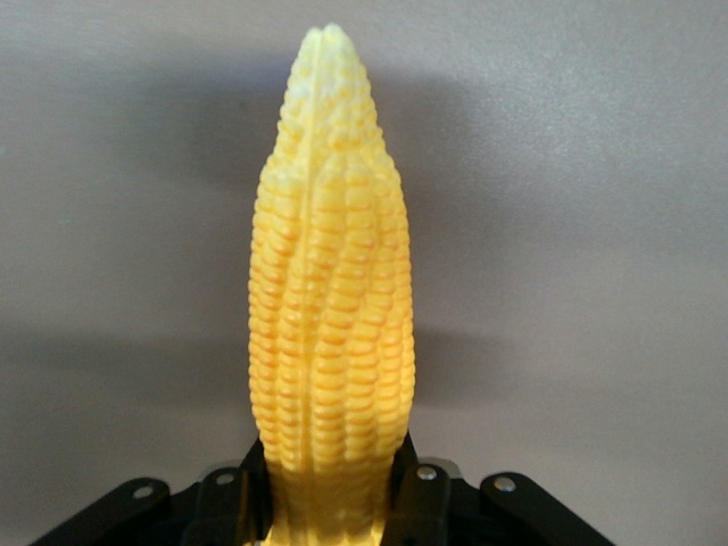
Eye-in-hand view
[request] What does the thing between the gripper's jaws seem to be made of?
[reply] Molded plastic or rubber
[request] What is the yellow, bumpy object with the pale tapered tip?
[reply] An ear of corn, likely a toy
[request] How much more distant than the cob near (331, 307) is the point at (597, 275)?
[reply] Around 5.4 centimeters deeper.
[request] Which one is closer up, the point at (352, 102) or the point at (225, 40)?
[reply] That would be the point at (352, 102).
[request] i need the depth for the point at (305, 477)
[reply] 11.8 centimeters from the camera.
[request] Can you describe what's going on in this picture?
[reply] A black gripper at the bottom of the view has its jaws on either side of a yellow ear of corn, which looks like a toy and points upward. Behind it is a plain grayish surface with soft, blurry shadows across it.
